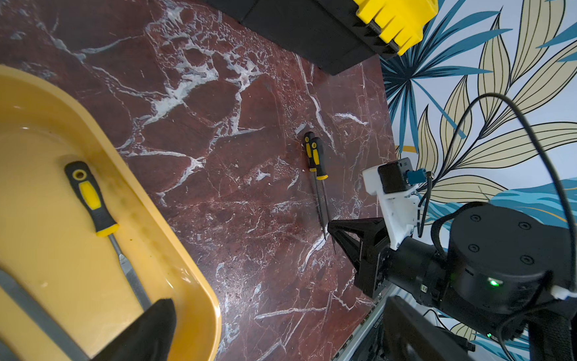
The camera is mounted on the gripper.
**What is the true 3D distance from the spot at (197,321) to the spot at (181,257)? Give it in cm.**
7.3 cm

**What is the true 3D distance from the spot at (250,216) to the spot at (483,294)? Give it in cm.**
23.5 cm

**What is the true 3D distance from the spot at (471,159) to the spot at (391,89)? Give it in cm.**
26.4 cm

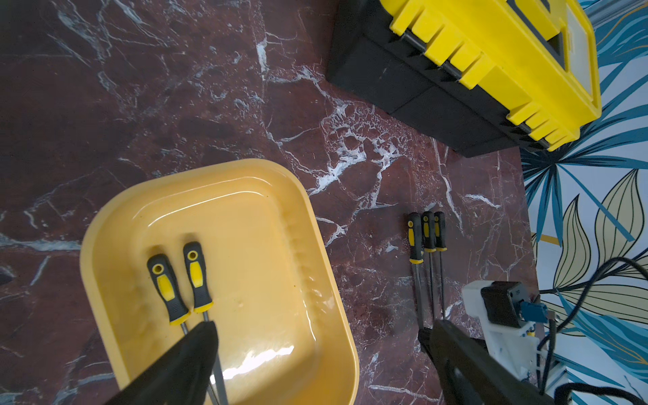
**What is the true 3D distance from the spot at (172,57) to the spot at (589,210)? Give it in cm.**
81.8 cm

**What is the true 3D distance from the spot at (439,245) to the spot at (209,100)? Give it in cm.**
38.5 cm

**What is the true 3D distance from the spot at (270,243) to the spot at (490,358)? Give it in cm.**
21.8 cm

